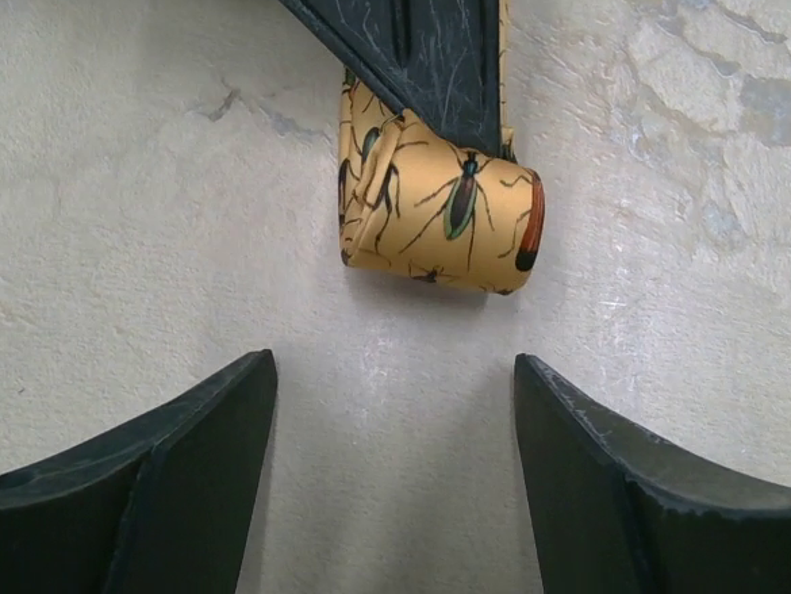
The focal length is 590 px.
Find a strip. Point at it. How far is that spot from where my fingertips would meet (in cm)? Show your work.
Where the fingertips would meet: at (392, 368), depth ≈ 14.8 cm
Strip: at (440, 202), depth ≈ 13.5 cm
Forward = object depth - fingertip depth = 13.5 - 14.8 = -1.3 cm
Right of the fingertips ≈ 1.2 cm
Down from the fingertips ≈ -4.0 cm
Distance = sqrt(forward^2 + right^2 + down^2) = sqrt((-1.3)^2 + 1.2^2 + (-4.0)^2) = 4.4 cm
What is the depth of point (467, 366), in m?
0.16
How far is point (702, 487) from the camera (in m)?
0.07
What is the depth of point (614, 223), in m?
0.17
